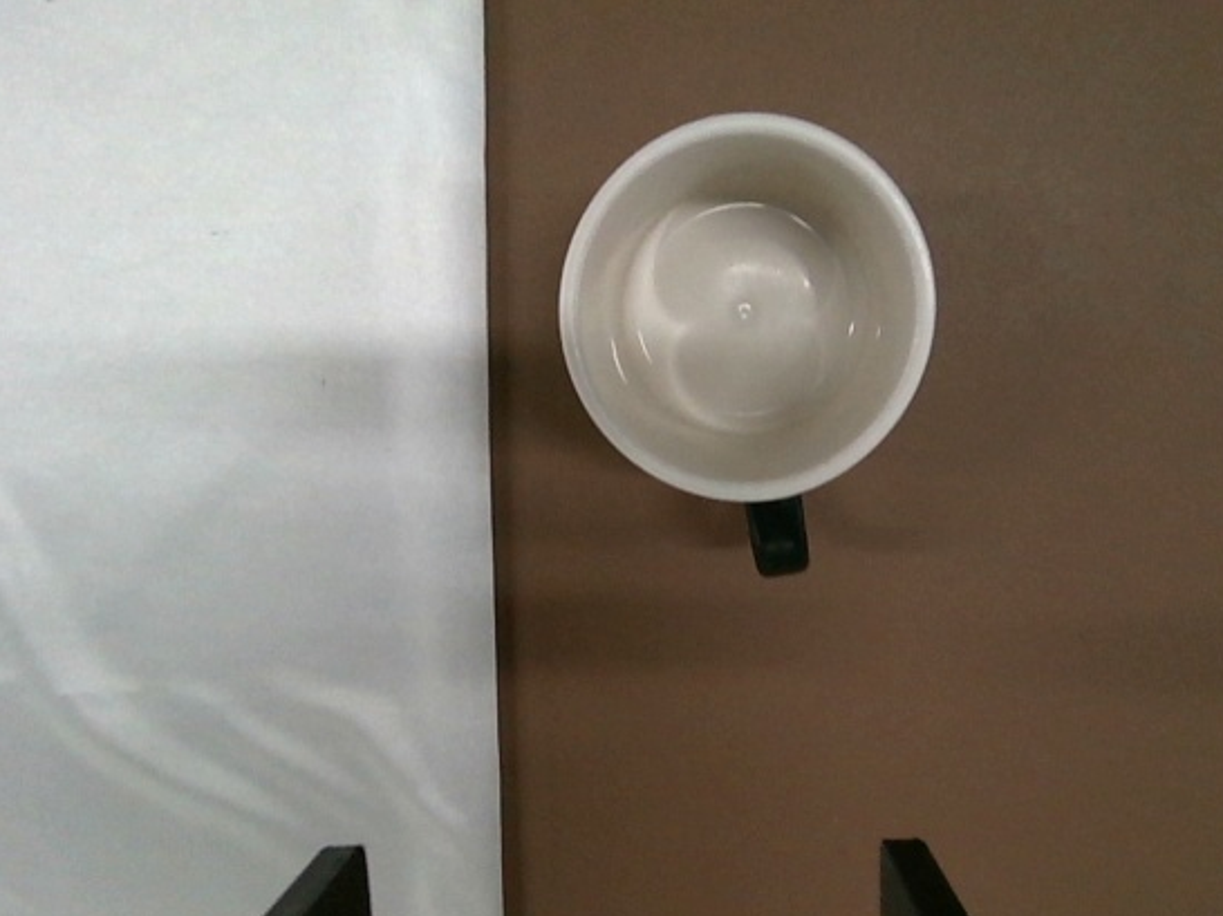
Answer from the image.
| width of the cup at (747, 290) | 9.4 cm |
